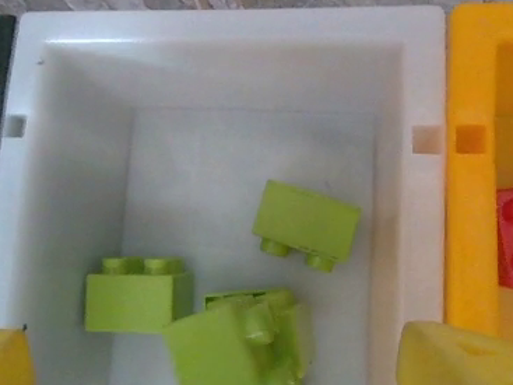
Input: right or left: to end up in the horizontal centre of the frame, which way does the lime green lego @ 137,294 move?
Output: Right.
Input: is the white bin @ 148,126 within 2 cm of the gripper axis? True or false?
Output: False.
Input: In the image, is the white bin @ 148,126 up or down from the lime green lego @ 137,294?
Output: Up.
